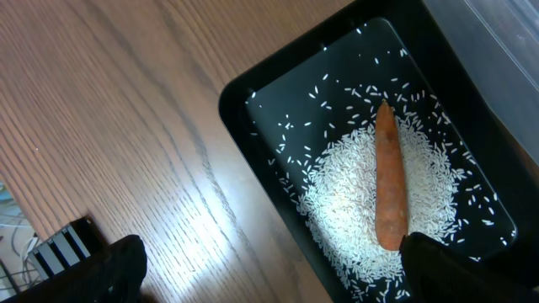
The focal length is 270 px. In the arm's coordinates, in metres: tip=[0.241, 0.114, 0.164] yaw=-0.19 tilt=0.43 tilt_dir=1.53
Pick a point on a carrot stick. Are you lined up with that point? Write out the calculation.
Carrot stick: pixel (389, 180)
Where the gripper would land: (282, 181)
Error right in the image ≈ 0.094 m
Error up in the image ≈ 0.006 m
Image right, in the arm's axes = (cos(yaw), sin(yaw)) = (cos(-0.19), sin(-0.19)) = (0.982, -0.189)
Image up, in the arm's axes = (-sin(yaw), cos(yaw)) = (0.189, 0.982)
Move = error right × image right + error up × image up = 0.094 × (0.982, -0.189) + 0.006 × (0.189, 0.982) = (0.093, -0.012) m
Target = tip + move = (0.241, 0.114) + (0.093, -0.012) = (0.334, 0.102) m
Length of the move = √(0.093² + (-0.012)²) = 0.094 m
Lined up (within 0.02 m)? 0.094 ≥ 0.02, so no
